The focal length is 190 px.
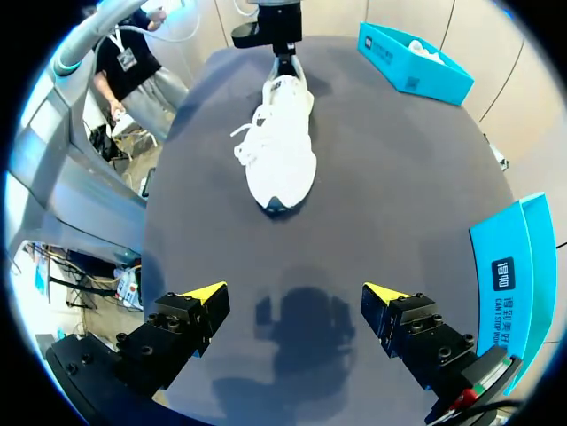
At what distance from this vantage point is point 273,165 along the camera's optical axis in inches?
9.40

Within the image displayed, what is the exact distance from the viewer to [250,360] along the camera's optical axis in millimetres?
209

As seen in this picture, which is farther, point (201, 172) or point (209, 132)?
point (209, 132)

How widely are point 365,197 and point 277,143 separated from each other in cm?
15.8

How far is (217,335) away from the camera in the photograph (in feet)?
0.731

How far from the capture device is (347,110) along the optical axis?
351mm

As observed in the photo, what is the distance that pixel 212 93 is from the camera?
16.35 inches

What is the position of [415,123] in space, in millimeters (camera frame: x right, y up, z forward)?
(284, 225, 337)

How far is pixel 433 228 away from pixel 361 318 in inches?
7.54

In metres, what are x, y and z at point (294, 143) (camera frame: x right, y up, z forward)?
(-0.002, 0.104, 0.245)

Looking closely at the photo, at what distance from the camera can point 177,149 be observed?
1.138ft

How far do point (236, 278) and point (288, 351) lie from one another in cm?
13.1

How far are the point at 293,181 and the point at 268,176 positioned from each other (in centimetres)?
3.3

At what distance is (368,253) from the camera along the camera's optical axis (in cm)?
25.3

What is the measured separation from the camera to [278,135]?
24.1 centimetres

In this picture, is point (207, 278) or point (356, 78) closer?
point (207, 278)

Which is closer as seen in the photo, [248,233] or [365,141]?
[248,233]

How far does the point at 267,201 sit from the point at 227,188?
0.103 m

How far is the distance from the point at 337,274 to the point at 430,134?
38.9 centimetres

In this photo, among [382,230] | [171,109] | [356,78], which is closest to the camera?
[382,230]

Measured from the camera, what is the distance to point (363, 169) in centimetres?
29.8

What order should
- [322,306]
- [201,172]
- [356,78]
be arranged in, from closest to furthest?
[322,306] < [201,172] < [356,78]

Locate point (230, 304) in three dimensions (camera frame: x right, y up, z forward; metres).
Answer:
(-0.094, -0.125, 0.238)
